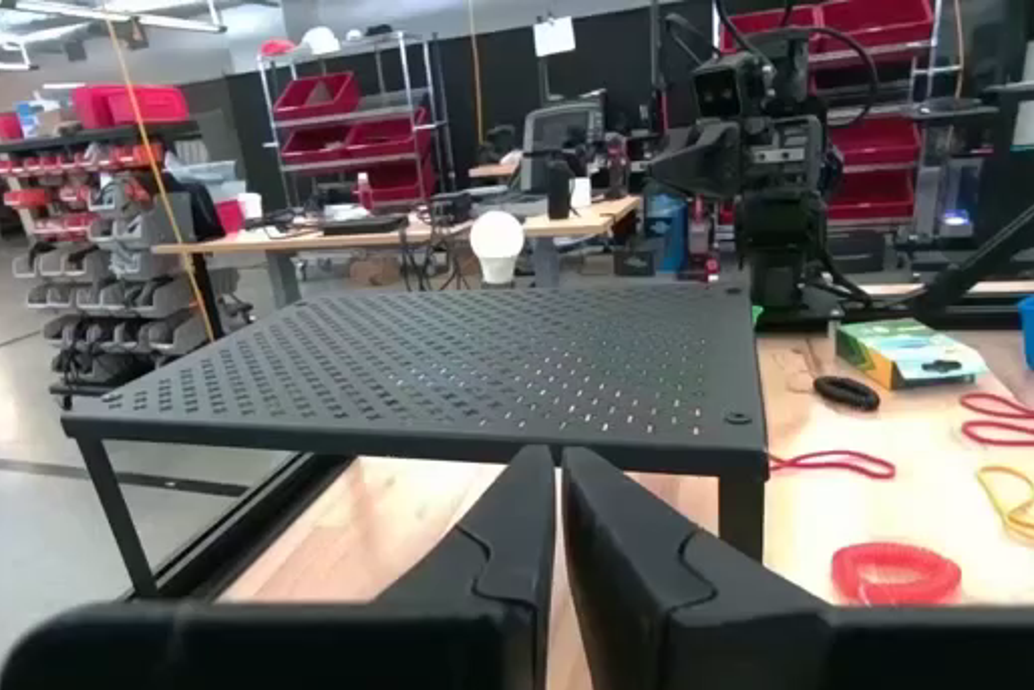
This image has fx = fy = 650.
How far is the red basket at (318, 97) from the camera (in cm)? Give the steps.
True size ≈ 64.6 cm
Edge pixels: (276, 103), (358, 90)
Size in the image = √((358 − 276)² + (103 − 90)²) = 83 px
Distance = focal length × true size ÷ size in the image = 650 × 64.6 ÷ 83 = 505.9 cm
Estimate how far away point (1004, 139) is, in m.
3.184
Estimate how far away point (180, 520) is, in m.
2.132
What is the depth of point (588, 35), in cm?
432.0
